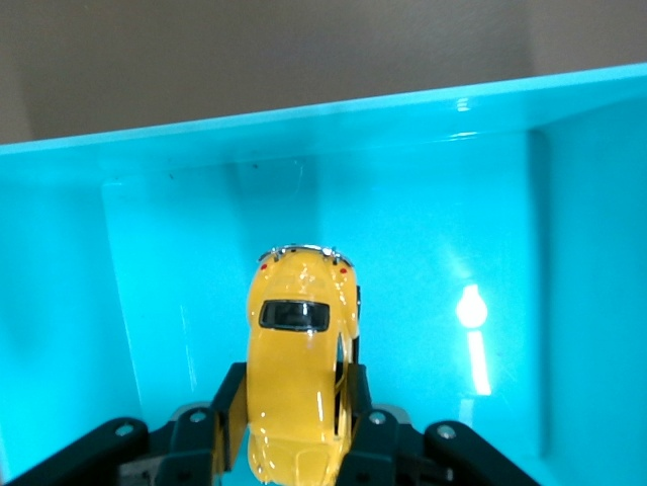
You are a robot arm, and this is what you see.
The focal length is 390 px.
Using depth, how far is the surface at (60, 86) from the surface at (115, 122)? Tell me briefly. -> 2 in
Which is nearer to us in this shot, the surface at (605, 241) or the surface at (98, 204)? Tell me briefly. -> Going with the surface at (605, 241).
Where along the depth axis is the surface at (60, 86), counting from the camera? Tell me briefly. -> Depth: 11 in.
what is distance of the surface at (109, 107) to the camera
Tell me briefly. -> Somewhere near 10 in.
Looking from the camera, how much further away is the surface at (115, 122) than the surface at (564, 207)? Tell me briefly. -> 2 in, approximately.
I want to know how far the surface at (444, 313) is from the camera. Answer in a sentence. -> It's about 10 in away.
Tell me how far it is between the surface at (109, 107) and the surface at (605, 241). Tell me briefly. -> 12 in or so.
